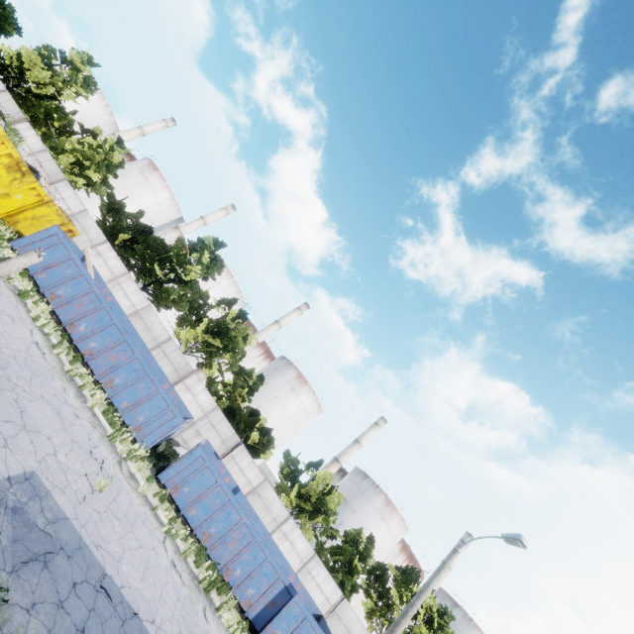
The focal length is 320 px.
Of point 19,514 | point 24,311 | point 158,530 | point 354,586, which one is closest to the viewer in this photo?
point 19,514

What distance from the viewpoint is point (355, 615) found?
20.2 metres

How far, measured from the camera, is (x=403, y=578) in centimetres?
2630

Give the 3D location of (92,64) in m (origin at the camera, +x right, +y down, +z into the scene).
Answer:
(-20.98, -23.57, 29.64)

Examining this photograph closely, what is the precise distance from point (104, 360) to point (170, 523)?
777 centimetres

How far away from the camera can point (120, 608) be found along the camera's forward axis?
6.96m

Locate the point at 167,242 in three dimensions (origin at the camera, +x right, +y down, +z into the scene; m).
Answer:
(-26.29, -13.19, 55.91)

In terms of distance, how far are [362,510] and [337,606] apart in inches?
1335

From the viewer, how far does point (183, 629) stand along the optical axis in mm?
8789

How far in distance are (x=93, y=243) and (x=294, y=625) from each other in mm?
25667

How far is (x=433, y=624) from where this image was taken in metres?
24.0

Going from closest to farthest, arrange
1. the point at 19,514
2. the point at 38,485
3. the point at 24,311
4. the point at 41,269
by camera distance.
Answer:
the point at 19,514 → the point at 38,485 → the point at 24,311 → the point at 41,269

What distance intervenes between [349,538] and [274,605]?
1457 cm

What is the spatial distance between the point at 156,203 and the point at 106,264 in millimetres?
41960

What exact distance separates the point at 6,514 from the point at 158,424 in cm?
903

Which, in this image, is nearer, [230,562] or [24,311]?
[24,311]

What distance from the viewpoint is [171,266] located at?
2545 centimetres

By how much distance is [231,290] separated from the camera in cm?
5647

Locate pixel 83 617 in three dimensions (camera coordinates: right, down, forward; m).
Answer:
(-4.35, 5.61, 5.91)

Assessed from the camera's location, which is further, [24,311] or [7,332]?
[24,311]

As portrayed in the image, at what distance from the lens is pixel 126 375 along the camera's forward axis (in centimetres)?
1475

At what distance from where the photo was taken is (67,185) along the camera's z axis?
76.9 ft
